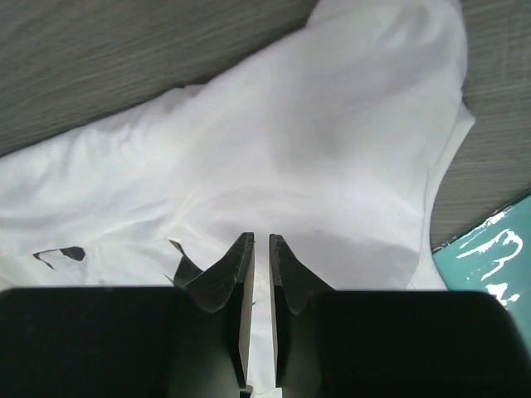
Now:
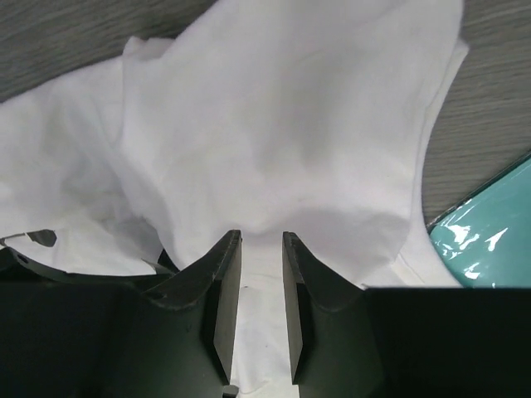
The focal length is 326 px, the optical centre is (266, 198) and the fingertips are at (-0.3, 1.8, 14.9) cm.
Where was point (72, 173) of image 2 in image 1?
[102, 200]
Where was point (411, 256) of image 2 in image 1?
[420, 284]
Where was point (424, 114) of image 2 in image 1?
[427, 174]
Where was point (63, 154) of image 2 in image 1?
[94, 184]
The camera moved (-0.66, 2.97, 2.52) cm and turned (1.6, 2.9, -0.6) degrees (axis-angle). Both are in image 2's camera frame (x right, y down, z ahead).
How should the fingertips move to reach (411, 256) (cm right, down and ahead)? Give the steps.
In image 1: (420, 284)
Lens distortion: small
Without the rotation = (420, 284) rotated by (-1.6, -2.9, 0.6) degrees = (400, 293)
Parallax in y = 293 - 256 = 37 px
Pixels from centre = 293 - 198 = 95 px
Depth = (focal length * move down - pixels from centre * move ahead) / parallax = (326 * 2.97 - 95 * 2.52) / 37 = (968.22 - 239.4) / 37 = 728.82 / 37 = 19.7 cm
Right of the camera = (x - centre x) * depth / focal length = (411 - 266) * 19.7 / 326 = 8.8 cm
Down from the camera = (y - centre y) * depth / focal length = (256 - 198) * 19.7 / 326 = 3.5 cm
Offset = (right, down, depth) - fingertips = (8.8, 3.5, 19.7) - (-0.3, 1.8, 14.9) = (9.1, 1.7, 4.8) cm
Would closing now pinch that exact spot? no
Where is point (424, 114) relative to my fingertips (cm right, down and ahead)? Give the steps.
In image 1: (427, 174)
Lens distortion: small
Without the rotation = (427, 174) rotated by (-1.6, -2.9, 0.6) degrees = (407, 185)
Parallax in y = 185 - 114 = 71 px
Pixels from centre = 185 - 198 = -13 px
Depth = (focal length * move down - pixels from centre * move ahead) / parallax = (326 * 2.97 - (-13) * 2.52) / 71 = (968.22 - (-32.76)) / 71 = 1000.98 / 71 = 14.1 cm
Right of the camera = (x - centre x) * depth / focal length = (424 - 266) * 14.1 / 326 = 6.8 cm
Down from the camera = (y - centre y) * depth / focal length = (114 - 198) * 14.1 / 326 = -3.6 cm
Offset = (right, down, depth) - fingertips = (6.8, -3.6, 14.1) - (-0.3, 1.8, 14.9) = (7.1, -5.4, -0.8) cm
Would closing now pinch that exact spot? no
